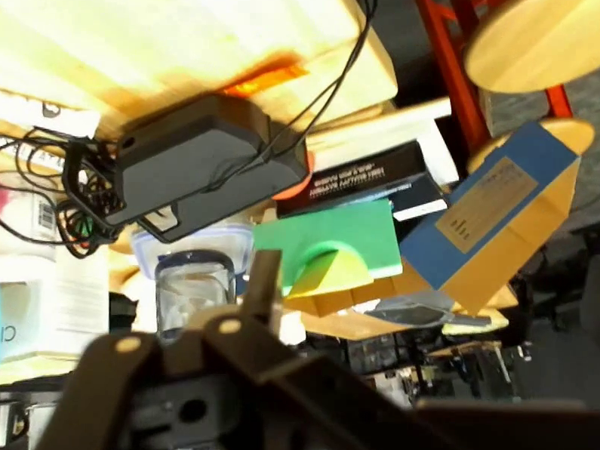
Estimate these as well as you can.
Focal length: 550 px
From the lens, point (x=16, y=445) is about 3687 mm away.
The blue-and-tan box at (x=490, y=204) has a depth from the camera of 649 mm.
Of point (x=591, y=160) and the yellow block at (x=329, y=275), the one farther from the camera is point (x=591, y=160).
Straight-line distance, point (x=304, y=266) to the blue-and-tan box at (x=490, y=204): 236 mm.
